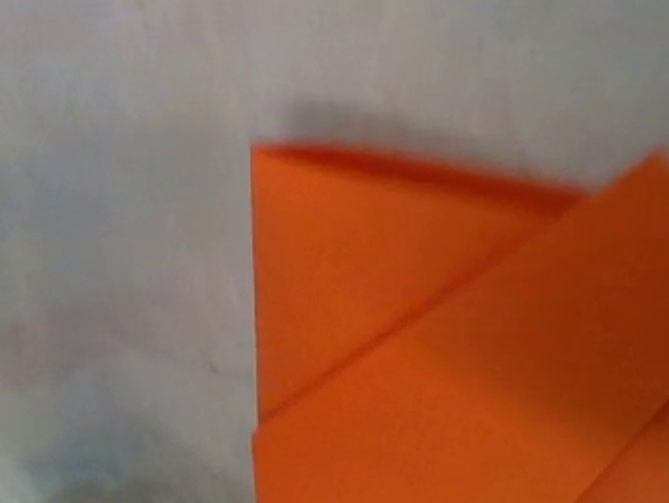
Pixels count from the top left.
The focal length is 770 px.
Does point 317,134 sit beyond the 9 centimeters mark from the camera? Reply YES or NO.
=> YES
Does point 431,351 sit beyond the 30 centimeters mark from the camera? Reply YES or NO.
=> NO
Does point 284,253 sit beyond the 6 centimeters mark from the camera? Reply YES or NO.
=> YES
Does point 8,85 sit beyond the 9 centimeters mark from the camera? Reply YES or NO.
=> YES
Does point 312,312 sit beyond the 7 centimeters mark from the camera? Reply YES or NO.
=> YES
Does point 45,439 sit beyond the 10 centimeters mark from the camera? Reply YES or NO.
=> YES
